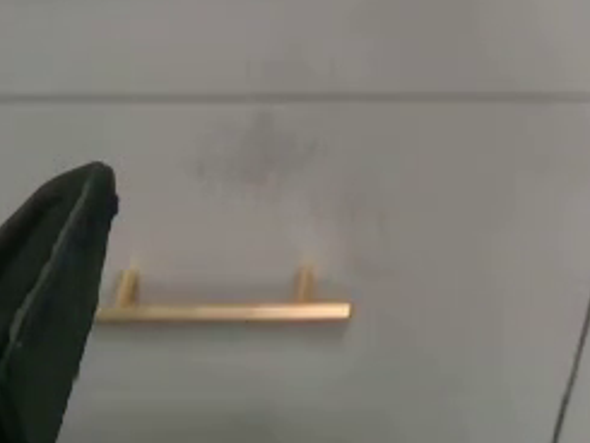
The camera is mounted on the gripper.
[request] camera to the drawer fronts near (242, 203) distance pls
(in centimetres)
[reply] 38.1
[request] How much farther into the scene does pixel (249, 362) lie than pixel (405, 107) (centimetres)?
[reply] 14.2
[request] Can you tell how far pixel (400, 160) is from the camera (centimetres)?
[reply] 35.9
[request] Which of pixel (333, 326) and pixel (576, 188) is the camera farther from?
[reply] pixel (333, 326)
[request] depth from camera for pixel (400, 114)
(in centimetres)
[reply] 33.9
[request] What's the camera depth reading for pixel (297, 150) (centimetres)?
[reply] 35.6
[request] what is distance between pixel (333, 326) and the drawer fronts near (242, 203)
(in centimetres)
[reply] 10.9
